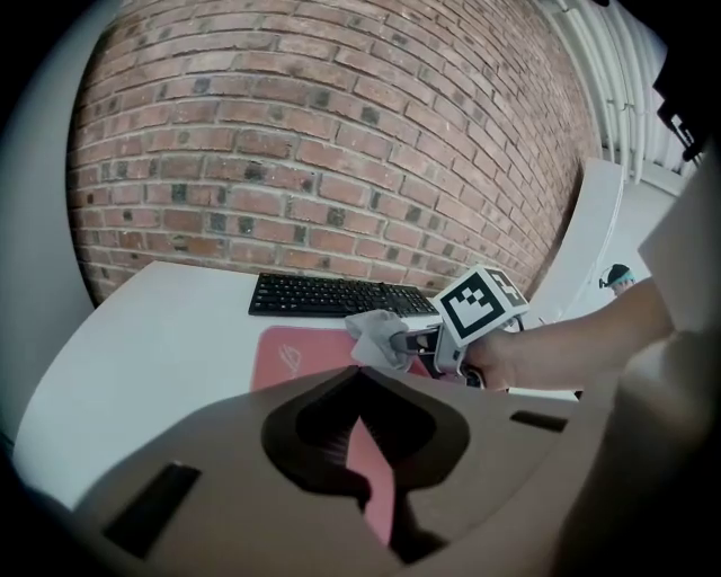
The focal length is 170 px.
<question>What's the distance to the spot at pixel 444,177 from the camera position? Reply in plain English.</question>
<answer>The camera is separated from the spot at pixel 444,177 by 0.375 meters.</answer>
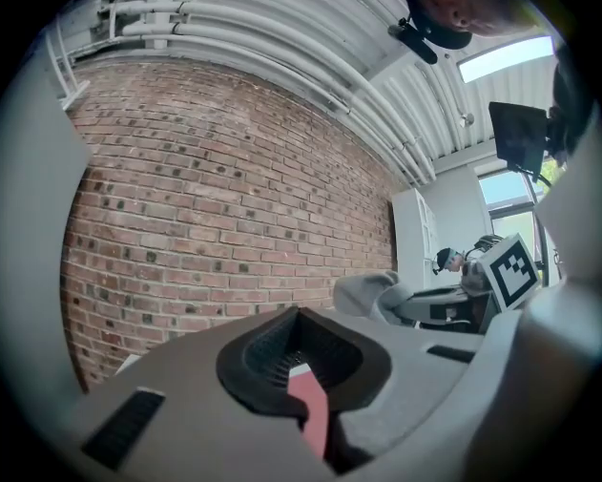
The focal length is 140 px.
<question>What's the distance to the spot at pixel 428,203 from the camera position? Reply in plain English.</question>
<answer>The camera is separated from the spot at pixel 428,203 by 1.928 meters.</answer>
